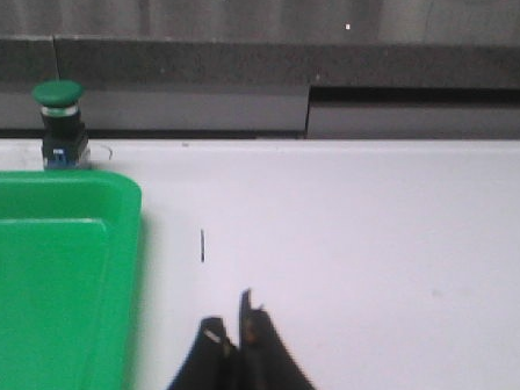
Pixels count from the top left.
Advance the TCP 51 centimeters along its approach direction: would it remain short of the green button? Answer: No
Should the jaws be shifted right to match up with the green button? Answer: No
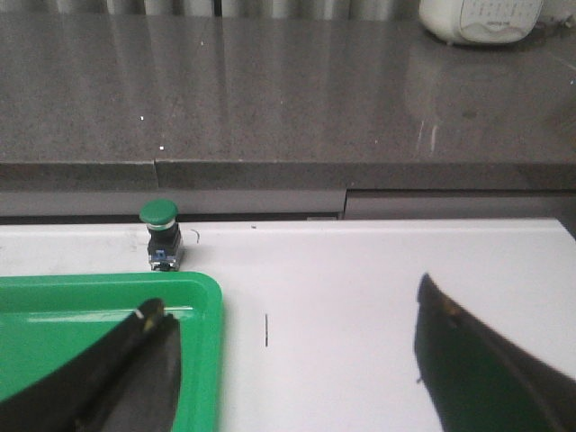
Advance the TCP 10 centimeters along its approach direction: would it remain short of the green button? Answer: Yes
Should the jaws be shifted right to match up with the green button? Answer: No
